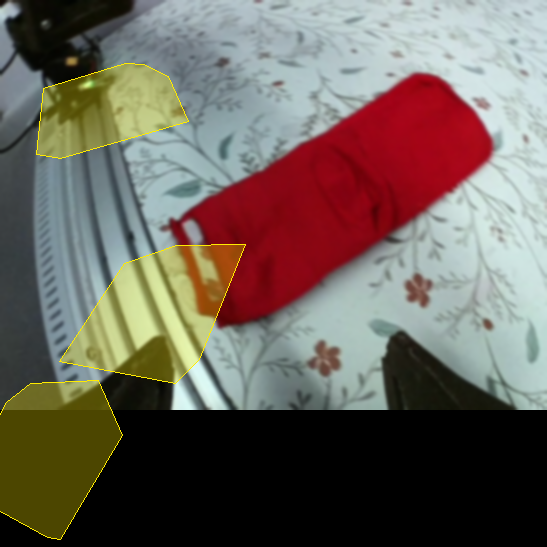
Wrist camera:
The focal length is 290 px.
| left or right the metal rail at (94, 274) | left |
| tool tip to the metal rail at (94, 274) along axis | 8.8 centimeters |
